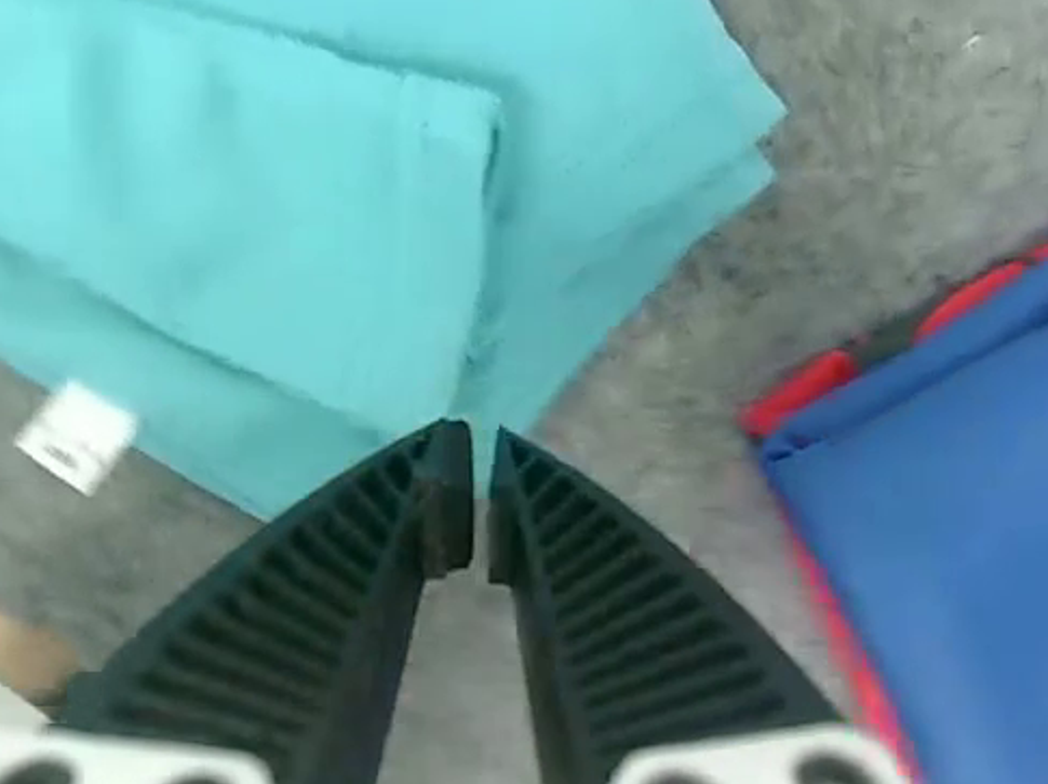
> Determine whether the small white label @ x=76, y=433 is narrower than 30 mm. (Y/N)
Y
> So how far away from us is the folded blue shirt @ x=1036, y=489 in this picture (millimetres)?
205 mm
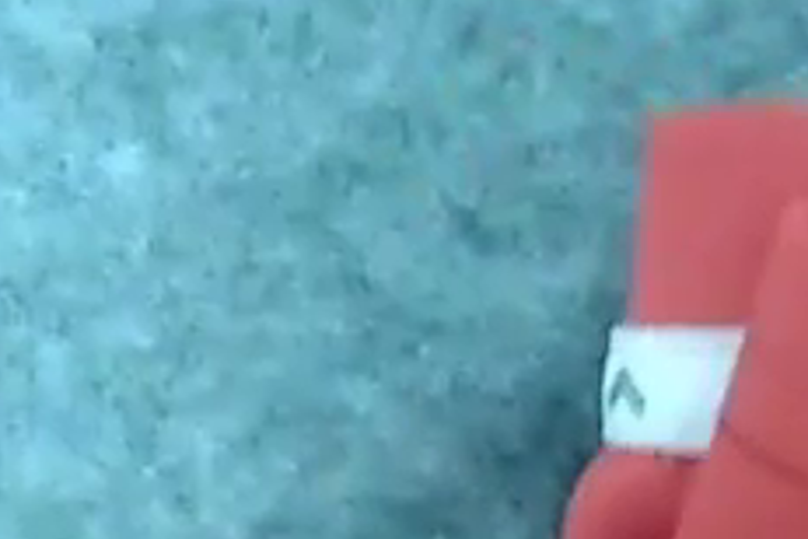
> Determine whether the white tag @ x=669, y=379 is narrower than 24 mm. (Y/N)
Y
> So how far away from us is the white tag @ x=669, y=379 in this picture (millimetres)?
142 mm
